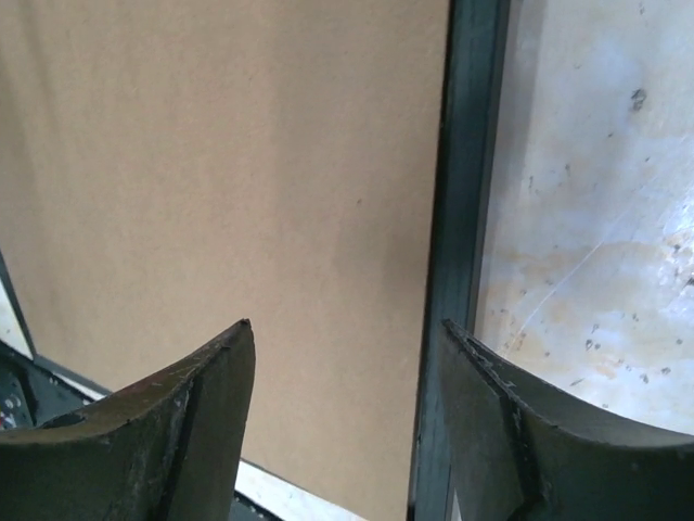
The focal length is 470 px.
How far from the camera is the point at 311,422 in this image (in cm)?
24.7

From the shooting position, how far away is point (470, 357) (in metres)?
0.109

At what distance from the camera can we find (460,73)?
145 millimetres

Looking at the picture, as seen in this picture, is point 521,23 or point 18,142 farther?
point 18,142

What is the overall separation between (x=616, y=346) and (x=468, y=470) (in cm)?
8.6

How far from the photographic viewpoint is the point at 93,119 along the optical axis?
0.781 feet

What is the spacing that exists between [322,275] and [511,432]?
0.433 feet

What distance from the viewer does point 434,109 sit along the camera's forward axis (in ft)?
0.501

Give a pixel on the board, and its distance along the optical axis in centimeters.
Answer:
(222, 163), 20.6 centimeters

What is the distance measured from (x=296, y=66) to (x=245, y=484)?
0.910 feet

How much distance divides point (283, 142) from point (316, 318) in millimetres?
79

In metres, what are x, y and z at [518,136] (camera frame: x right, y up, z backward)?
(0.055, 0.039, -0.148)

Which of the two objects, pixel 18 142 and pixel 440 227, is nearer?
pixel 440 227

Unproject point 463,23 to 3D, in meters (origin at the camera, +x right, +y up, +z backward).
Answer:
(0.035, 0.070, -0.138)

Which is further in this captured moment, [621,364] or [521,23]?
[621,364]

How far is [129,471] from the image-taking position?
0.213ft

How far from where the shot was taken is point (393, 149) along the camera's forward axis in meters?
0.165

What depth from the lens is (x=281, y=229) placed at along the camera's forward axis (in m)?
0.204
